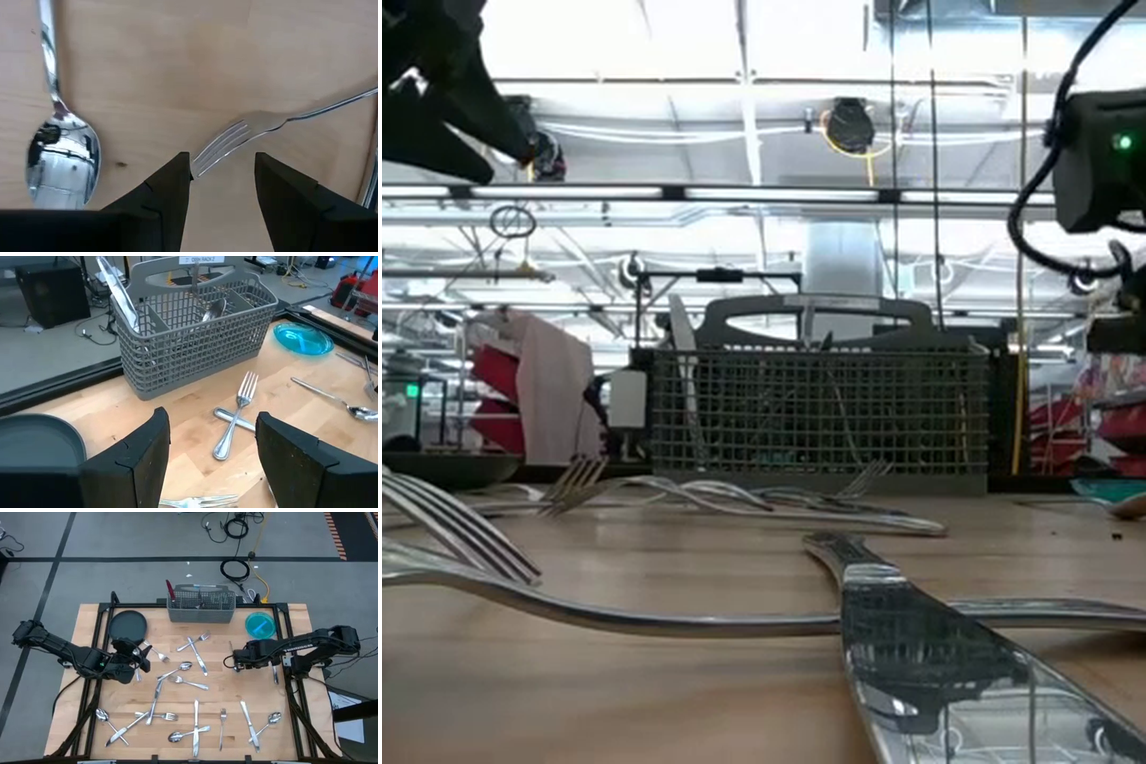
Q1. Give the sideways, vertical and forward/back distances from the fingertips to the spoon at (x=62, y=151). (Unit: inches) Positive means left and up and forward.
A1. 3.0, 0.1, 0.1

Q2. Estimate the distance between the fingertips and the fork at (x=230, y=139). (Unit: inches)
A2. 1.0

